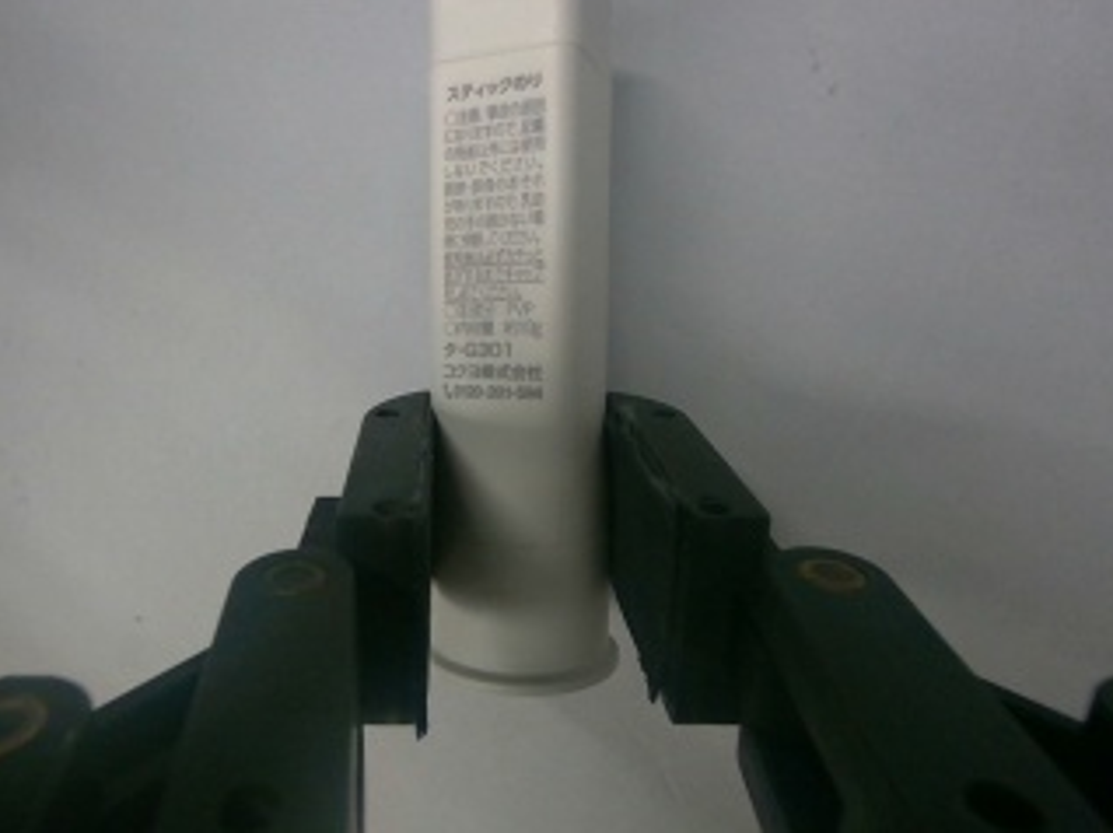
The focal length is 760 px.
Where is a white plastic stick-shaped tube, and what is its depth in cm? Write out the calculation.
Position in the image: (519, 103)
Edge pixels: (436, 343), (604, 342)
Span in the image = √((604 - 436)² + (343 - 342)²) = 168 px
True span ≈ 2.0 cm
Distance = focal length × true span / span in the image = 760 × 2.0 / 168 = 9.0 cm
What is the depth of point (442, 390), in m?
0.094
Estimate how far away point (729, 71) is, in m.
0.105
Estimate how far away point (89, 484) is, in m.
0.186
